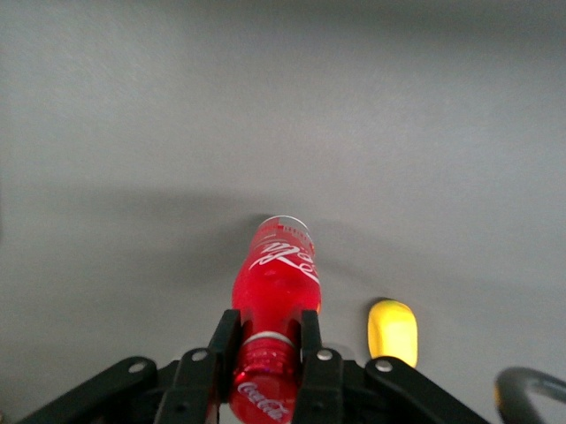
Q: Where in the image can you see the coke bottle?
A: (275, 291)
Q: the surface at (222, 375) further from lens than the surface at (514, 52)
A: nope
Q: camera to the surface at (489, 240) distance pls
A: 35 cm
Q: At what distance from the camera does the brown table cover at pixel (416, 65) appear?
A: brown table cover not visible
